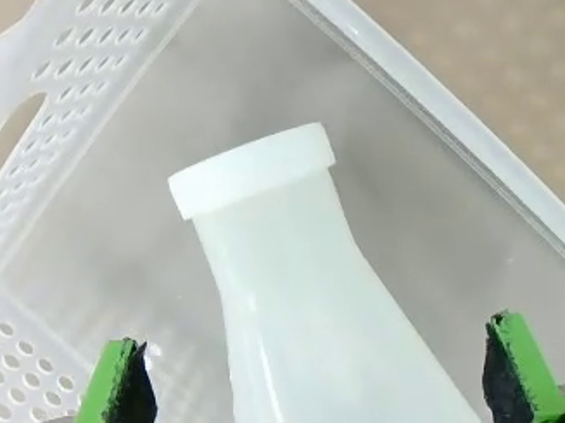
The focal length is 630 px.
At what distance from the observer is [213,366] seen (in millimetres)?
261

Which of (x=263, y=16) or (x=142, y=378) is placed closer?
(x=142, y=378)

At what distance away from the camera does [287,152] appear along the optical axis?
17.2 cm

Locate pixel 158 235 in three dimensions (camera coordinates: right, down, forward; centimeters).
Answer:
(-4.9, 1.0, 24.4)

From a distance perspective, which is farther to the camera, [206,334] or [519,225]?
[206,334]

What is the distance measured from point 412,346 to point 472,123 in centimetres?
8.2

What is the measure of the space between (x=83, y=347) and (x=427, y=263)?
15.5cm

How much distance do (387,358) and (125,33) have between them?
13.1cm

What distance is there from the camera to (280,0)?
8.10 inches

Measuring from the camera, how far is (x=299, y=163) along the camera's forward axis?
0.570ft

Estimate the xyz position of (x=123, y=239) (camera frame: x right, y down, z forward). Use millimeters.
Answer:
(-64, 12, 247)

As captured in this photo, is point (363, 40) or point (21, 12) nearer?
point (363, 40)

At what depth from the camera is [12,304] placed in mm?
266

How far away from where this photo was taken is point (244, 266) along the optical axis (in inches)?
7.16

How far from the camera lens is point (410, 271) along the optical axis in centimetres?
23.2

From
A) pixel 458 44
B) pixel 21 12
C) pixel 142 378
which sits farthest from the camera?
pixel 21 12

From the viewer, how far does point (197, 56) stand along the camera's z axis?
0.710 feet

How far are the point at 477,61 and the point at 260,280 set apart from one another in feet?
0.340

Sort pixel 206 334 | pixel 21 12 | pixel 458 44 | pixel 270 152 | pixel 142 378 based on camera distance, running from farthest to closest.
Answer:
pixel 206 334
pixel 21 12
pixel 458 44
pixel 270 152
pixel 142 378

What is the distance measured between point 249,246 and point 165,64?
0.081 meters

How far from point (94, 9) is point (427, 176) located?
127 mm

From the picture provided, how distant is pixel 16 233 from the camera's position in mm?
251

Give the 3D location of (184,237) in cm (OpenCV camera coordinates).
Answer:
(-3.8, 1.0, 24.2)
